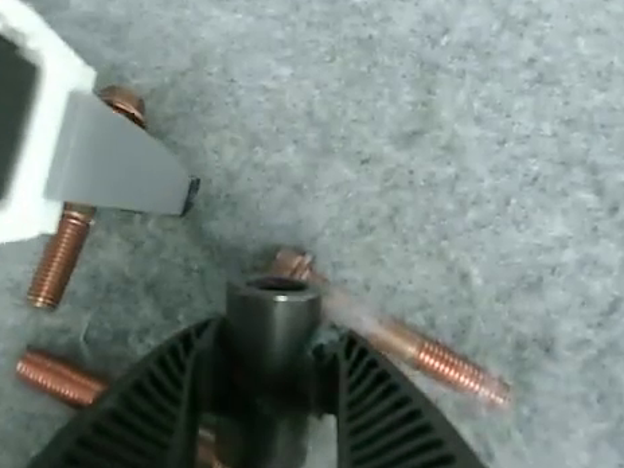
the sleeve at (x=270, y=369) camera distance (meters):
0.12
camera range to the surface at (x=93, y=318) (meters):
0.17
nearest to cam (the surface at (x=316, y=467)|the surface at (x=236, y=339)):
surface at (x=236, y=339)
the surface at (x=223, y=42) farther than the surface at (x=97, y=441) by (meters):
0.13
